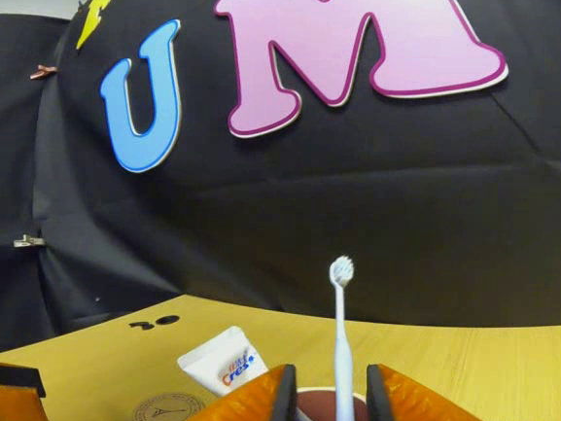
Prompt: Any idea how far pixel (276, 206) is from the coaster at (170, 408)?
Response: Somewhere around 32.4 cm.

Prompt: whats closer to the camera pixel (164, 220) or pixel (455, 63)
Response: pixel (455, 63)

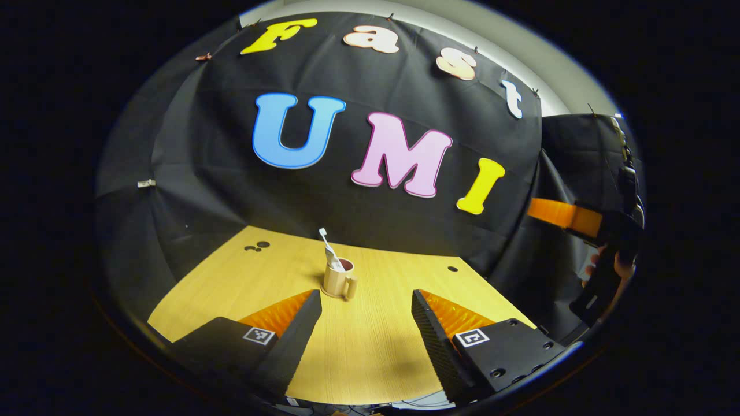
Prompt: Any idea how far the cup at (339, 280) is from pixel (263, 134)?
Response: Somewhere around 60.7 cm.

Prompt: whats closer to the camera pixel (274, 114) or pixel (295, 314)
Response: pixel (295, 314)

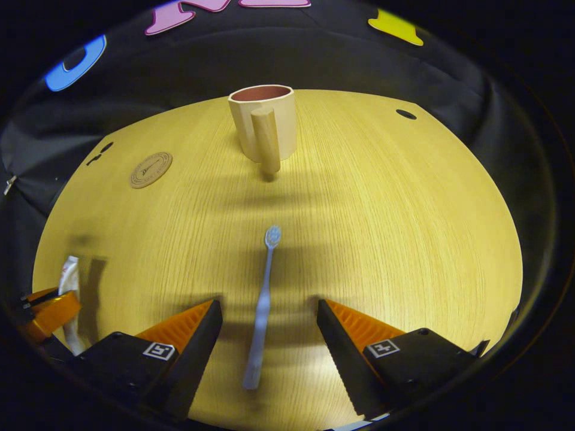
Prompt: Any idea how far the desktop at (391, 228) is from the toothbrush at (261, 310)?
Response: Somewhere around 15.9 cm.

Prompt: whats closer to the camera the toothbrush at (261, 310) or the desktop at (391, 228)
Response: the toothbrush

